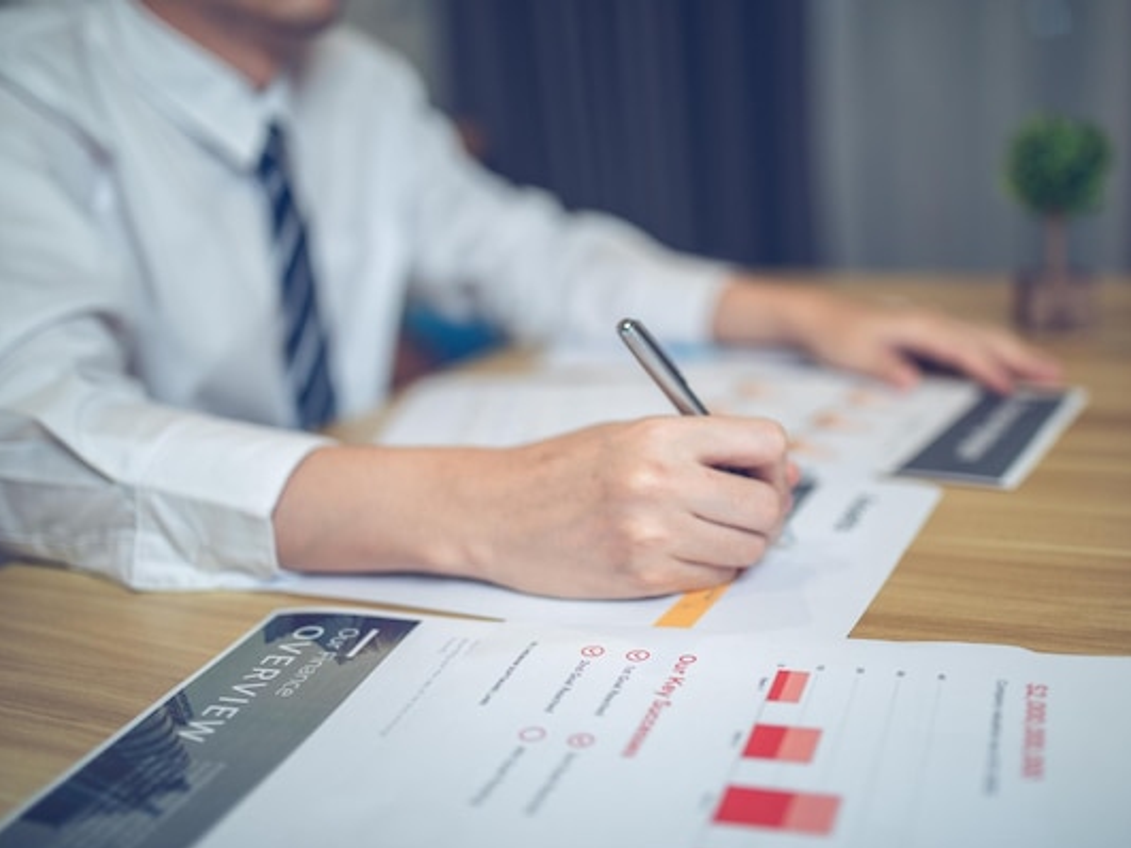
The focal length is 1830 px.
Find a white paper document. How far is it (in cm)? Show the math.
Position in the image: (759, 388)
Edges: (414, 395), (1059, 427)
Span in pixels = √((1059 - 414)² + (427 - 395)²) = 646 px
Actual span ≈ 30.2 cm
Depth = focal length · actual span / span in pixels = 1830 · 30.2 / 646 = 85.6 cm
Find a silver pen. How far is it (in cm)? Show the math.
Position in the image: (678, 388)
Edges: (620, 322), (791, 544)
Span in pixels = √((791 - 620)² + (544 - 322)²) = 280 px
Actual span ≈ 10.4 cm
Depth = focal length · actual span / span in pixels = 1830 · 10.4 / 280 = 68.0 cm
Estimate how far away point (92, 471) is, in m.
0.722
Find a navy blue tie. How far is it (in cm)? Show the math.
Position in the image: (297, 292)
Edges: (271, 124), (318, 425)
Span in pixels = √((318 - 271)² + (425 - 124)²) = 305 px
Actual span ≈ 15.9 cm
Depth = focal length · actual span / span in pixels = 1830 · 15.9 / 305 = 95.4 cm
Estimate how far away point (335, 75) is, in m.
1.049
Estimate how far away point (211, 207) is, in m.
0.925
